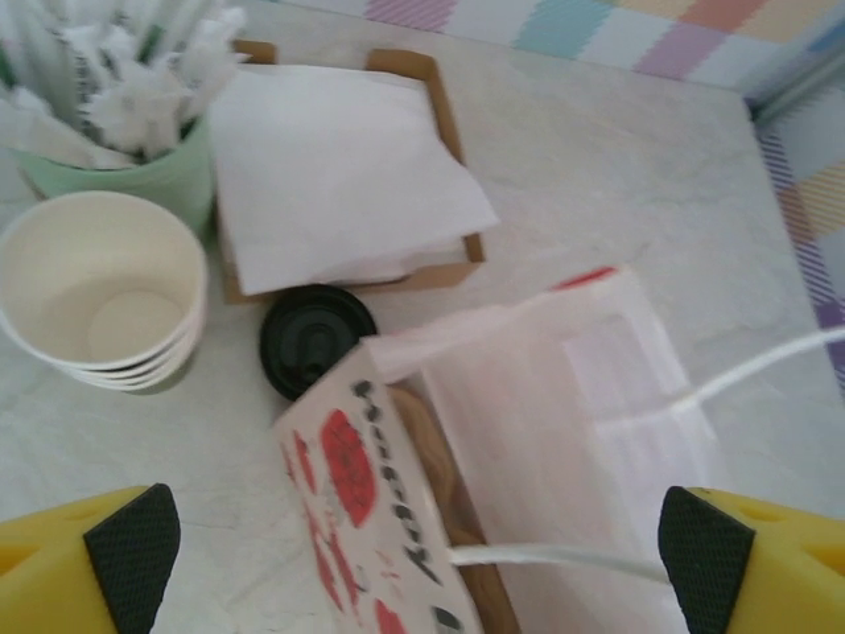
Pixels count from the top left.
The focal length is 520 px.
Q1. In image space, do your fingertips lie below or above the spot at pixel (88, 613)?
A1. above

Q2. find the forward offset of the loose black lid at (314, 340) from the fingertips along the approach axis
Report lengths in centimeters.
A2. 28.7

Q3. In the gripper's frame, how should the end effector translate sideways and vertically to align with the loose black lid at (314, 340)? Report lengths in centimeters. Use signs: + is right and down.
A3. (-7.8, 11.9)

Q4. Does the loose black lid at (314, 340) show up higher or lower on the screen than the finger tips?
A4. higher

